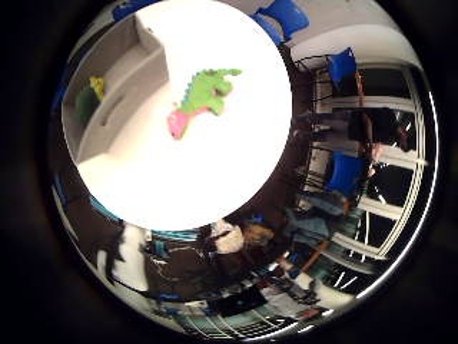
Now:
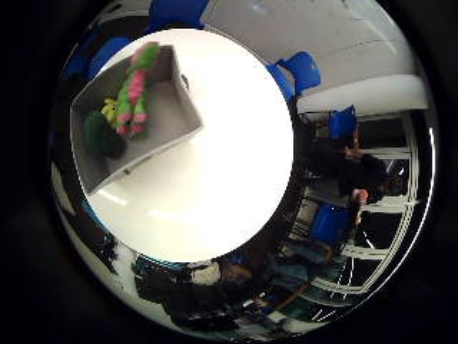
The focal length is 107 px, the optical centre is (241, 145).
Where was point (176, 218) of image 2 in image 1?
[170, 173]
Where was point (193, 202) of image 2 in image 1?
[184, 150]
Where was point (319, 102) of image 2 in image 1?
[314, 46]
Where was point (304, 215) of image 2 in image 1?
[315, 167]
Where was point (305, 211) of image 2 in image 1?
[316, 163]
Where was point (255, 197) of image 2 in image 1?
[255, 136]
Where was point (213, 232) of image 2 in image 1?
[216, 184]
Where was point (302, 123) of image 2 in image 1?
[299, 72]
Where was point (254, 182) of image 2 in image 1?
[250, 119]
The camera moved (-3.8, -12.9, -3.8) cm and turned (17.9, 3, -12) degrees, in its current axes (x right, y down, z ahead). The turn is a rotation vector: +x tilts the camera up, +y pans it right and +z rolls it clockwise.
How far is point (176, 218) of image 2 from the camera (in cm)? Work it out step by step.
Match in image 1: (170, 173)
Lens distortion: too large to triangulate
Depth ~ 28.8 cm
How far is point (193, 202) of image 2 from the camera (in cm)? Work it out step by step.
Match in image 1: (184, 150)
Lens distortion: too large to triangulate
Depth ~ 32.7 cm
